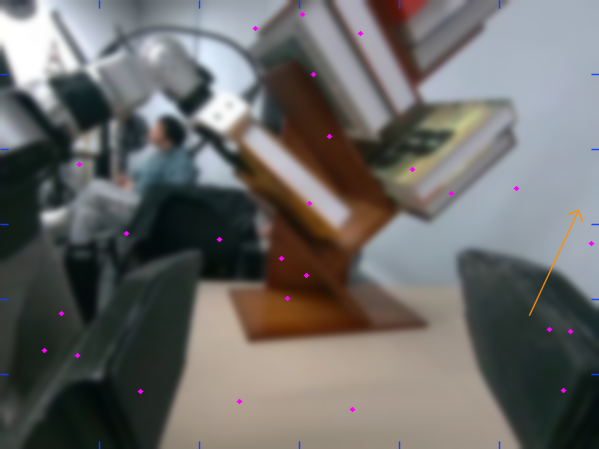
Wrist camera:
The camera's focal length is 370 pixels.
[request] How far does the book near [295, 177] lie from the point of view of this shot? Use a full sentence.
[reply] The camera sees the book near [295, 177] at a depth of 43.8 centimeters.
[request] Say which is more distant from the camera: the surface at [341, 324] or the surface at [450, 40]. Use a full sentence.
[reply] Seen from the camera, of the surface at [341, 324] and the surface at [450, 40] the further one is the surface at [341, 324].
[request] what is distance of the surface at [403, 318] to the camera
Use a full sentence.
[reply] From where the picture was taken, the surface at [403, 318] is about 58.0 centimeters away.
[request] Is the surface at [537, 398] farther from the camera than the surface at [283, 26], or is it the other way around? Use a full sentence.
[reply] Of the surface at [537, 398] and the surface at [283, 26], the camera is farther from the surface at [283, 26].
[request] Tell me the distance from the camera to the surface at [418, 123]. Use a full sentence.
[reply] The surface at [418, 123] lies at roughly 50.4 centimeters from the camera.
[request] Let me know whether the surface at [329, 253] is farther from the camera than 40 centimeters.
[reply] yes
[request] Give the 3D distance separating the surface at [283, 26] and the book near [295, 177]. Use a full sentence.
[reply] From the surface at [283, 26] to the book near [295, 177] it is 15.9 centimeters.
